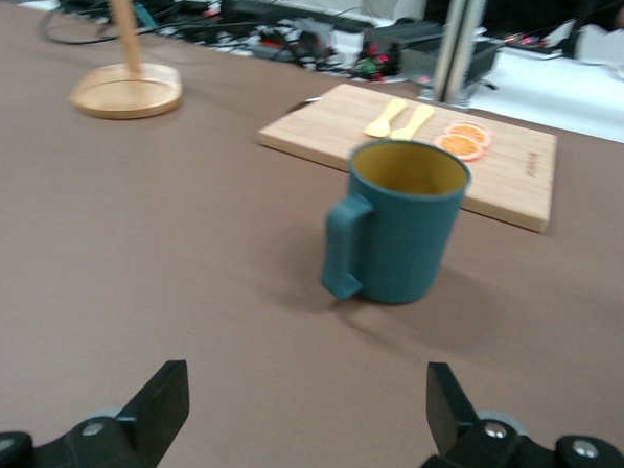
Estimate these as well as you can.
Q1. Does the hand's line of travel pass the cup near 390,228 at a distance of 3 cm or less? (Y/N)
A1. N.

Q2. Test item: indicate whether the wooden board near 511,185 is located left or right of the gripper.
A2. Right.

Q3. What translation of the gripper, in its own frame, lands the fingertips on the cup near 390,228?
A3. Right: 4.6 cm; up: 5.6 cm; forward: 9.6 cm.

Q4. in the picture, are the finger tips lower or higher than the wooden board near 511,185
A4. Lower.

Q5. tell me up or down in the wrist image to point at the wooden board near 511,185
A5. Up.

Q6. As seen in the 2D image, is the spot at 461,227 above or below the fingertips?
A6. Above.

